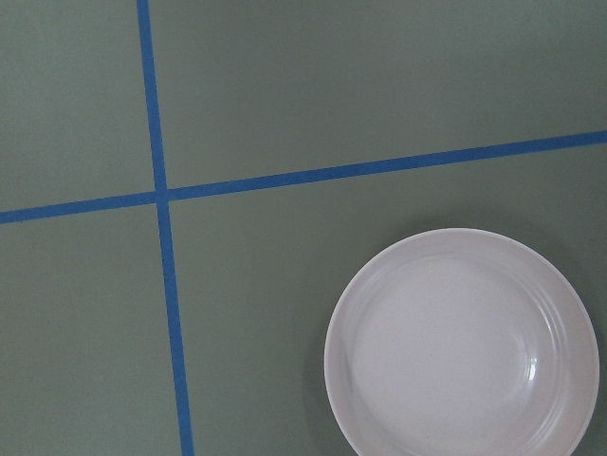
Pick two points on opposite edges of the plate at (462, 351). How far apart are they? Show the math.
Physical span ≈ 19.9 cm
Opposite edges: (325, 342), (596, 342)
Span in the image = 596 − 325 = 271 px
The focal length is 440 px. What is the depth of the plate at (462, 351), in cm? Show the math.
Depth = focal length × physical span / span in the image = 440 × 19.9 / 271 = 32.3 cm
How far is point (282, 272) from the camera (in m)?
0.36
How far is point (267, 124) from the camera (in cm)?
37.0
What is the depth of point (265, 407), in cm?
35.5
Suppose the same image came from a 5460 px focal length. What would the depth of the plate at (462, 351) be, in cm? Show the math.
Depth = focal length × physical span / span in the image = 5460 × 19.9 / 271 = 400.9 cm
